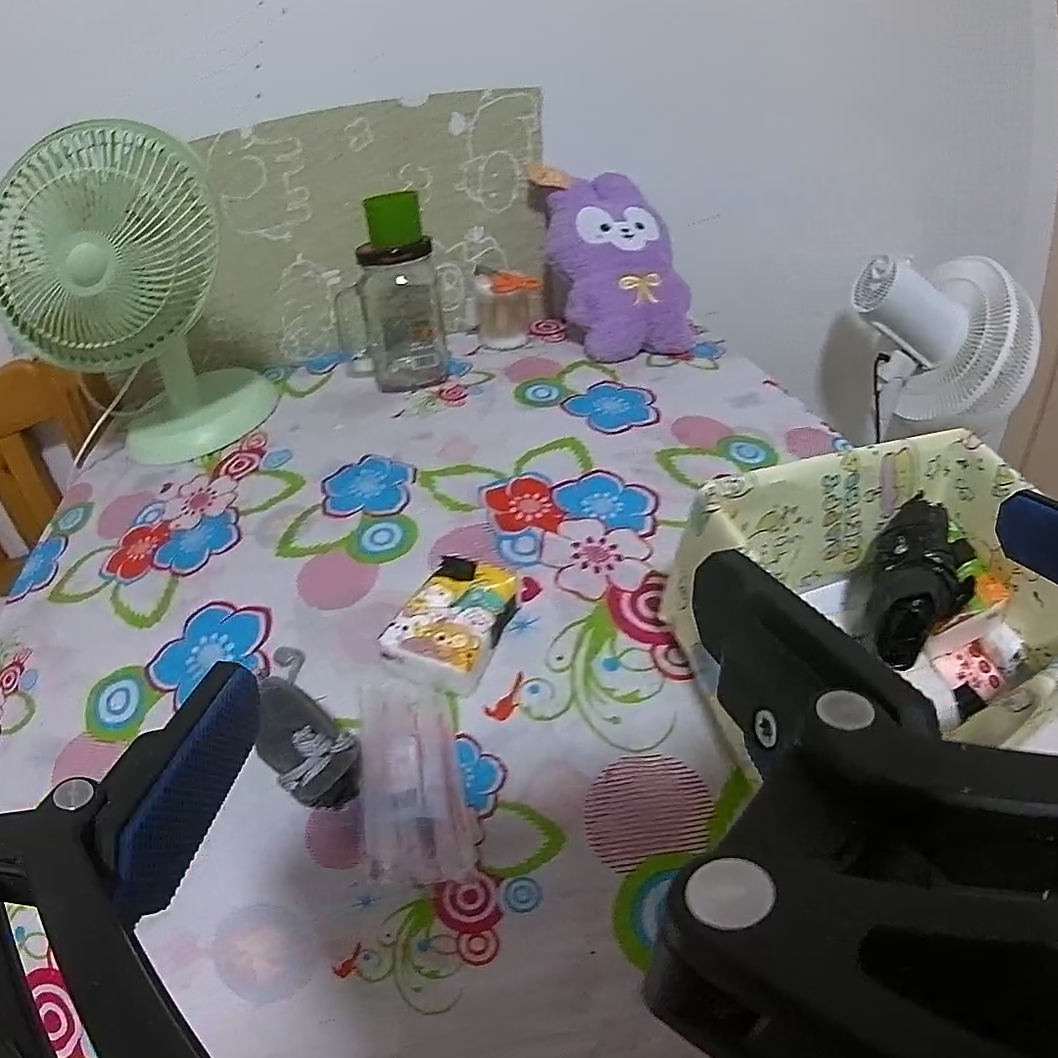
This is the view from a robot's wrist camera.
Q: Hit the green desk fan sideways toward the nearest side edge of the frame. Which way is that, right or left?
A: left
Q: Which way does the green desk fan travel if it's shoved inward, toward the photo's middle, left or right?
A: right
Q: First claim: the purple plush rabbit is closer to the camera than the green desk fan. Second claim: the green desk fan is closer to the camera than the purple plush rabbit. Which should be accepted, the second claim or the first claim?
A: the second claim
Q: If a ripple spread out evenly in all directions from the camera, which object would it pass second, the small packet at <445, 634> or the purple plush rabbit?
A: the purple plush rabbit
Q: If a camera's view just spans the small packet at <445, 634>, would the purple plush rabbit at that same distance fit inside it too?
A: no
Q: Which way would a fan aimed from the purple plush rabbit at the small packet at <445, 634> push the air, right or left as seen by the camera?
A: left
